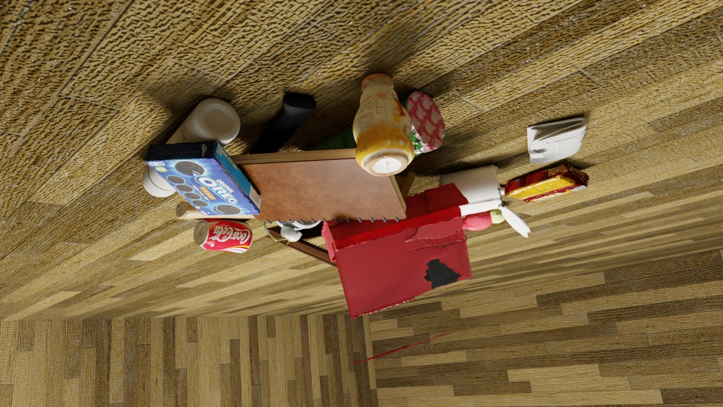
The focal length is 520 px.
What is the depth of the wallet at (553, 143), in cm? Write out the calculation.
Edges: (527, 142), (585, 132)
Physical span across the line of sight ≈ 8.9 cm
Span in pixels = √((585 − 527)² + (142 − 132)²) = 59 px
Distance = focal length × physical span ÷ span in pixels = 520 × 8.9 ÷ 59 = 78.4 cm
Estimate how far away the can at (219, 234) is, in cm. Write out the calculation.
Edges: (193, 232), (252, 238)
Physical span across the line of sight ≈ 11.8 cm
Span in pixels = √((252 − 193)² + (238 − 232)²) = 59 px
Distance = focal length × physical span ÷ span in pixels = 520 × 11.8 ÷ 59 = 104.0 cm
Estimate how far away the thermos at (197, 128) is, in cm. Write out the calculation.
Edges: (146, 191), (232, 106)
Physical span across the line of sight ≈ 15.3 cm
Span in pixels = √((232 − 146)² + (191 − 106)²) = 121 px
Distance = focal length × physical span ÷ span in pixels = 520 × 15.3 ÷ 121 = 65.8 cm
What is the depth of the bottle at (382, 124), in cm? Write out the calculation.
Edges: (375, 73), (386, 176)
Physical span across the line of sight ≈ 11.1 cm
Span in pixels = √((386 − 375)² + (176 − 73)²) = 104 px
Distance = focal length × physical span ÷ span in pixels = 520 × 11.1 ÷ 104 = 55.5 cm
